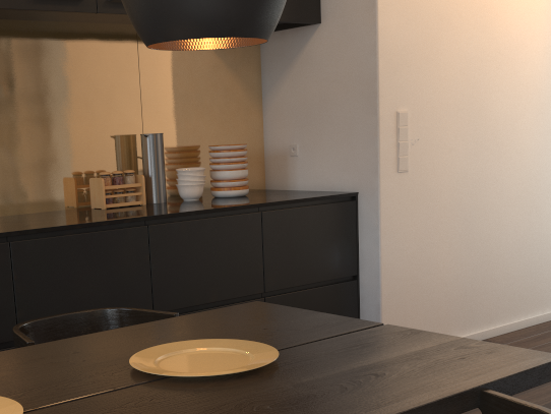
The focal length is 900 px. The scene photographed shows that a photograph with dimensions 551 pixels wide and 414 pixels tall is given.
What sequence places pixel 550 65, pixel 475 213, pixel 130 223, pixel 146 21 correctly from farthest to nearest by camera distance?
pixel 550 65 → pixel 475 213 → pixel 130 223 → pixel 146 21

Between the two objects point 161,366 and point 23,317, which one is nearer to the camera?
point 161,366

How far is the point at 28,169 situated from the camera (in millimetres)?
4143

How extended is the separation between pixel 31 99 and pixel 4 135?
8.5 inches

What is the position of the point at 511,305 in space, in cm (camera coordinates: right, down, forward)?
(136, 58, 528)

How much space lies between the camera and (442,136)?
15.7 feet

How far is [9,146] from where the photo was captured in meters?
4.08

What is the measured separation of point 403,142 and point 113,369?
110 inches

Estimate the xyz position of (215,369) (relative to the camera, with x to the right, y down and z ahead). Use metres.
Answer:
(-0.14, 0.37, 2.04)

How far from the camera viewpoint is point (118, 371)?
205 centimetres

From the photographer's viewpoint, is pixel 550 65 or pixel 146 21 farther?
pixel 550 65

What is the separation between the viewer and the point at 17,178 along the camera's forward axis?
13.5ft

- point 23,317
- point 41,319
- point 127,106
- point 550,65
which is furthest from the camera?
point 550,65

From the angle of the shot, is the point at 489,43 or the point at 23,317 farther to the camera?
the point at 489,43

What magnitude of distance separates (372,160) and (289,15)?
82 centimetres

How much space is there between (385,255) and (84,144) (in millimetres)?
1577

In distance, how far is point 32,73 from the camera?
4.14 m

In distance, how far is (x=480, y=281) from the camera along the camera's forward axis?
5065 mm

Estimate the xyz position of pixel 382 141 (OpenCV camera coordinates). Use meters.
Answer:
(0.52, -0.31, 4.48)

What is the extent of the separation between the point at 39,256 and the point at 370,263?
1801 mm

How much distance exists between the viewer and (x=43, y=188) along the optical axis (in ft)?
13.8

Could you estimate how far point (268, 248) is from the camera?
421cm

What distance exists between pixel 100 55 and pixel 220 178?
2.75 ft
